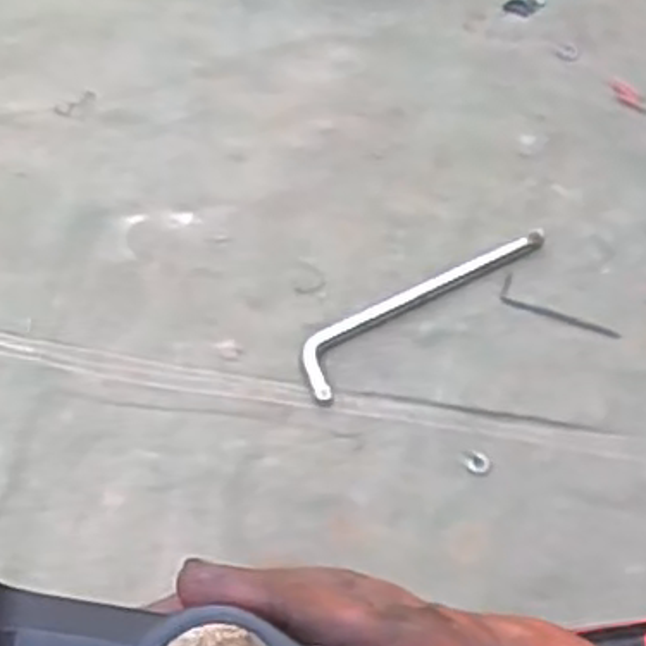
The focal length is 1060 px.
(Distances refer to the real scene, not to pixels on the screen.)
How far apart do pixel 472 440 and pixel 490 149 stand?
0.988 feet

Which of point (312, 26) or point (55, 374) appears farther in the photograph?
point (312, 26)

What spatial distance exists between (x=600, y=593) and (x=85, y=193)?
58.0 cm

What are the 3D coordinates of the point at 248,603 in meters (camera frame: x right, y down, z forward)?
(-0.016, 0.060, 0.222)

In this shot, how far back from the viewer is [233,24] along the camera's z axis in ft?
3.602

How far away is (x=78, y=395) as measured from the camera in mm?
922

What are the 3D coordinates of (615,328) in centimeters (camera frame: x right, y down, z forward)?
(25.5, 0.5, 91.5)

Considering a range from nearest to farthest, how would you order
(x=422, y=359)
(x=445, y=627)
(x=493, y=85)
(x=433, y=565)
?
(x=445, y=627) < (x=433, y=565) < (x=422, y=359) < (x=493, y=85)

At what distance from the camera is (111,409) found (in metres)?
0.916

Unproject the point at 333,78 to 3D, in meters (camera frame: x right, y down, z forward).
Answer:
(0.012, -0.232, 1.062)

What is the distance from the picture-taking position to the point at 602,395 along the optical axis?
88.8cm

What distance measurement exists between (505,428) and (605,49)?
42.9 centimetres

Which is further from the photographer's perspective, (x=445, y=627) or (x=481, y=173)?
(x=481, y=173)

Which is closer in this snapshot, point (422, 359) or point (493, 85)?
point (422, 359)

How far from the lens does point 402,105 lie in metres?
1.045

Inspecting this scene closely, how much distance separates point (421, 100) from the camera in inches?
41.15

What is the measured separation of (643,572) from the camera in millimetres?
796

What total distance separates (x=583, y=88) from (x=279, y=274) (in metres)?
0.352

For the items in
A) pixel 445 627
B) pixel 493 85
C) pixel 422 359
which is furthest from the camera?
pixel 493 85

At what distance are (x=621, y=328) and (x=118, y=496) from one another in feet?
1.482

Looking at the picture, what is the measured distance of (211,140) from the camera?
1.042 meters

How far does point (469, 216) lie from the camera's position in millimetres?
981

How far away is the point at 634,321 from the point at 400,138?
282 mm
